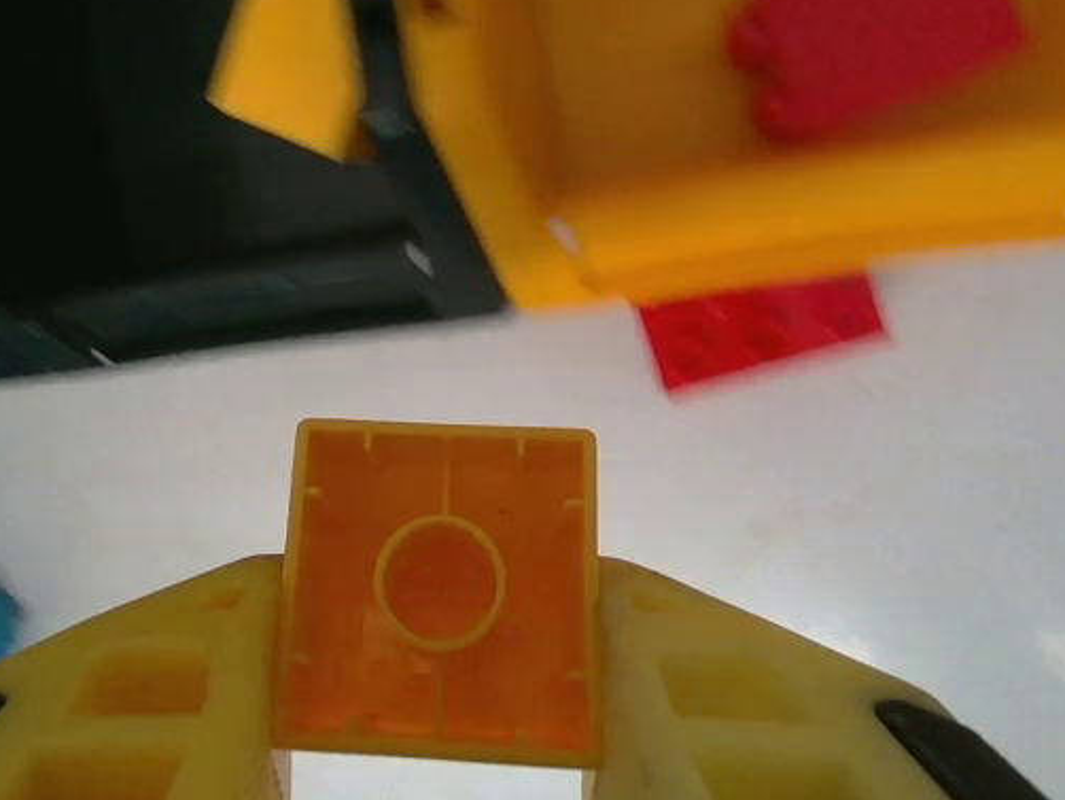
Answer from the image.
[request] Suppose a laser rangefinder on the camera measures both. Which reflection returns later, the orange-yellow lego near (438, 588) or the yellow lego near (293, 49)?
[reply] The yellow lego.
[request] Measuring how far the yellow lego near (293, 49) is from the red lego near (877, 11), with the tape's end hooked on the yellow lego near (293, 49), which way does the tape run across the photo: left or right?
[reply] Right.
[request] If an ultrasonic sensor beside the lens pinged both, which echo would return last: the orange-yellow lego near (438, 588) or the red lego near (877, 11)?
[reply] The red lego.
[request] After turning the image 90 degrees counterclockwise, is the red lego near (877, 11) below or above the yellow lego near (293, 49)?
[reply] Above.
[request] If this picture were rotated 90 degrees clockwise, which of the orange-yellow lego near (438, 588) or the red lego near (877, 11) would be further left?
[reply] The orange-yellow lego.
